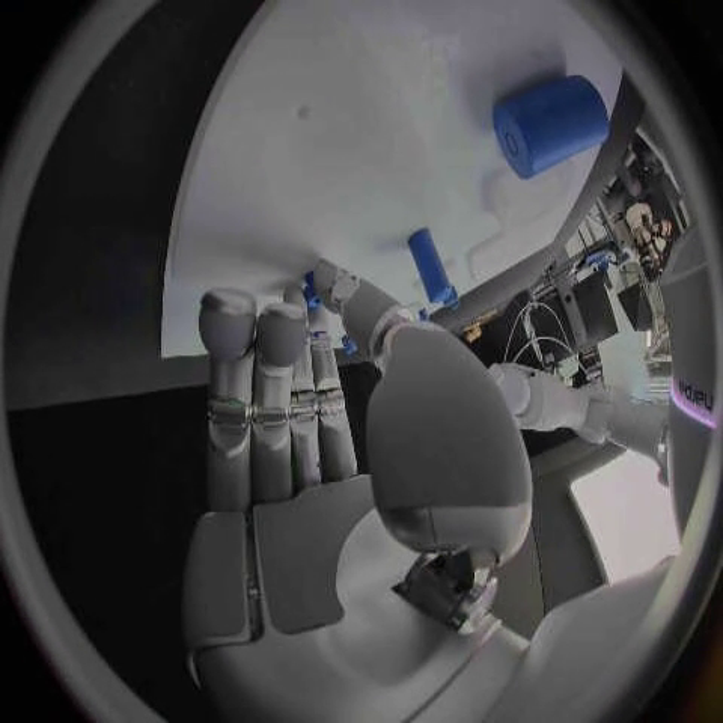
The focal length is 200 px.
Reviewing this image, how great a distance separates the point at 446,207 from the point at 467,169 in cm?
2.7

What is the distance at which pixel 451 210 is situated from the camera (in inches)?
4.60

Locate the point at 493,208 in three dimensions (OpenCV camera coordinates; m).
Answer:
(0.111, -0.099, 0.124)

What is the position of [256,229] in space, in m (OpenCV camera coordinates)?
(-0.045, -0.047, 0.077)

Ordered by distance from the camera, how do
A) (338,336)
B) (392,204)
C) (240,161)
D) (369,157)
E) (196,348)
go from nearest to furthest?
(240,161), (369,157), (392,204), (196,348), (338,336)

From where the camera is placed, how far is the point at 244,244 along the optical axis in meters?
0.081

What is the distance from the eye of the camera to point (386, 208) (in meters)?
0.099

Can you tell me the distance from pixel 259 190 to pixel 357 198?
0.149ft

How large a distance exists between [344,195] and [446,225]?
0.092 meters

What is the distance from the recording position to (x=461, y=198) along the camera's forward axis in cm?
10.8

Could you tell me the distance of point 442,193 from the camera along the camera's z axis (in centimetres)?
10.1

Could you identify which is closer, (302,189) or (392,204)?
(302,189)

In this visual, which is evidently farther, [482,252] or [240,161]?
[482,252]

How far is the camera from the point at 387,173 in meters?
0.079

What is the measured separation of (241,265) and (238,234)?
19 millimetres

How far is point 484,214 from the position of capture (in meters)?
0.129

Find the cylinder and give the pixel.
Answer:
(550, 124)

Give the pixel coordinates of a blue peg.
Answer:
[433, 267]

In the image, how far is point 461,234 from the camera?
0.148m
